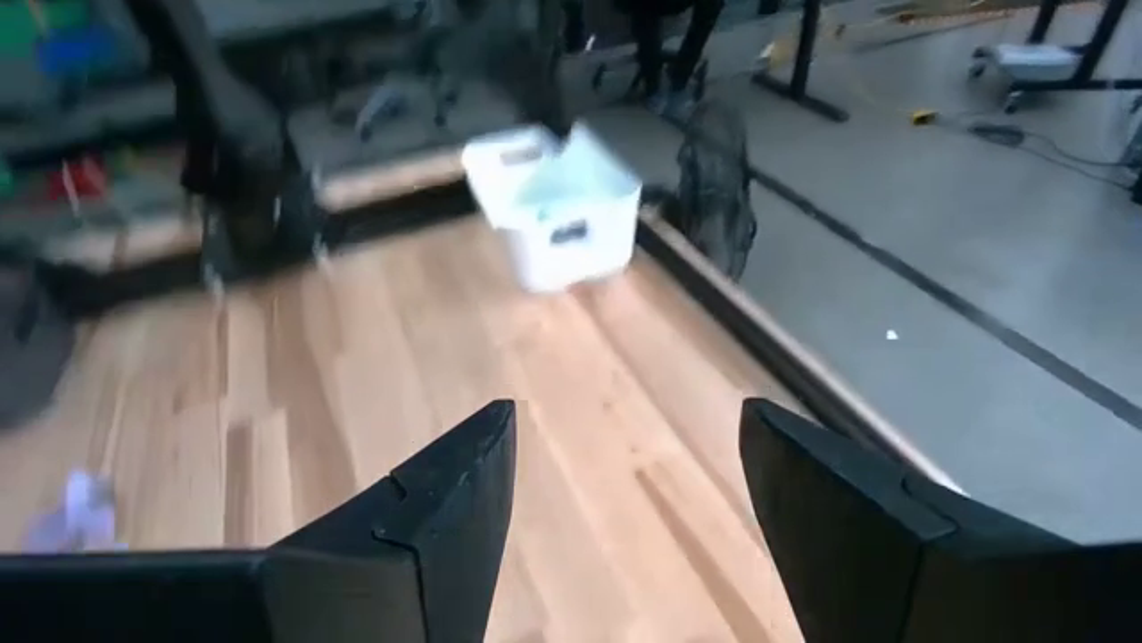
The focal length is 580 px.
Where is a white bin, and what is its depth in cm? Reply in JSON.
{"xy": [518, 163], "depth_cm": 68.7}
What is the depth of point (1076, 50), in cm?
290.3
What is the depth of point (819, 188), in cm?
243.5
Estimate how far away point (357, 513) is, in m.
0.064
